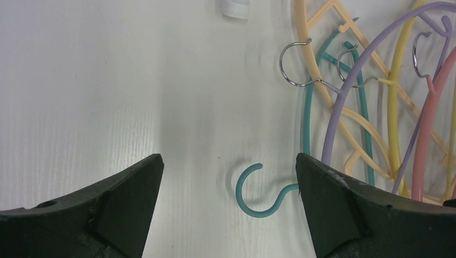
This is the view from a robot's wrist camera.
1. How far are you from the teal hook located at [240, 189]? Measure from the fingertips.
~10.9 cm
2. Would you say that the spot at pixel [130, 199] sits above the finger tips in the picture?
no
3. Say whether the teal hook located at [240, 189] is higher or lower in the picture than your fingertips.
lower
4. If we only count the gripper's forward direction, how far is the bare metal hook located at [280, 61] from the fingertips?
~15.9 cm
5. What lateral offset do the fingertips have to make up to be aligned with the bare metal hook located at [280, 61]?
6.2 cm to the right
